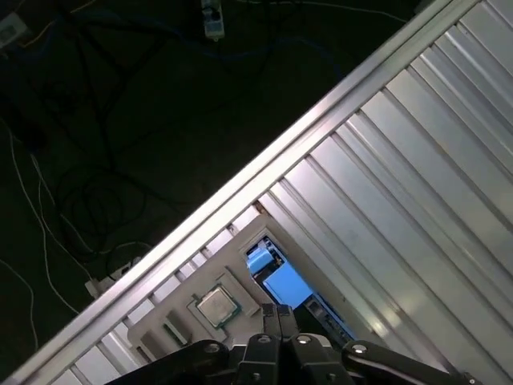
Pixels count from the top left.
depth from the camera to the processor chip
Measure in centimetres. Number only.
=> 34
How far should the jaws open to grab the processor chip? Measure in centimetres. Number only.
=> 3
